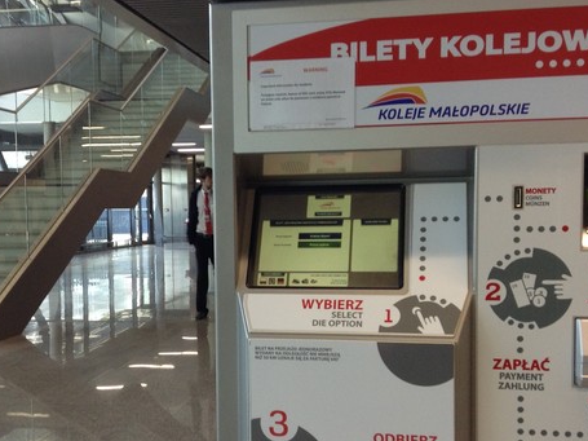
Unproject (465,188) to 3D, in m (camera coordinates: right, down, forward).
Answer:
(0.47, -0.09, 2.15)

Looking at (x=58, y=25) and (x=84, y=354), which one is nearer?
(x=84, y=354)

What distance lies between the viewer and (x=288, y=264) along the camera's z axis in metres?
2.18

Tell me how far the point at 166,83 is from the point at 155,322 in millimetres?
6853

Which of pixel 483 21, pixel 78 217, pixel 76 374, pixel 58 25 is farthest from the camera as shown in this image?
pixel 58 25

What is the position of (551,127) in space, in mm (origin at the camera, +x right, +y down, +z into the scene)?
(650, -234, 2019)

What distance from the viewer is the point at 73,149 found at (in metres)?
10.1

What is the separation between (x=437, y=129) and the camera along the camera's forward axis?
6.76 ft

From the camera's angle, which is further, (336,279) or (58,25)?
(58,25)

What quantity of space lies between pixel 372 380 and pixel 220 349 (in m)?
0.43

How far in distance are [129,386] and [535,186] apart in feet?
13.9

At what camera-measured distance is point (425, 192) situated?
218cm

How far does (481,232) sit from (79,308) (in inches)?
343

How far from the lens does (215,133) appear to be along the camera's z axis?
2158 mm

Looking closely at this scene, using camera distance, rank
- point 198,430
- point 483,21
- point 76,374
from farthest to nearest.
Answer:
point 76,374 → point 198,430 → point 483,21

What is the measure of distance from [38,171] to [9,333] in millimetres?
2361

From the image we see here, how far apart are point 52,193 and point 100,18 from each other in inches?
266

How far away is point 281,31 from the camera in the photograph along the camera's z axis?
2.11m

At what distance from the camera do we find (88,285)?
13.1m

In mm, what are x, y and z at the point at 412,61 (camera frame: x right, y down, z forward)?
(310, -414, 2078)

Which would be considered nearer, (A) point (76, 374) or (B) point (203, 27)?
(A) point (76, 374)

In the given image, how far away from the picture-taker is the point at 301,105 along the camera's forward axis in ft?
6.92

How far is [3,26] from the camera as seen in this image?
15.0m
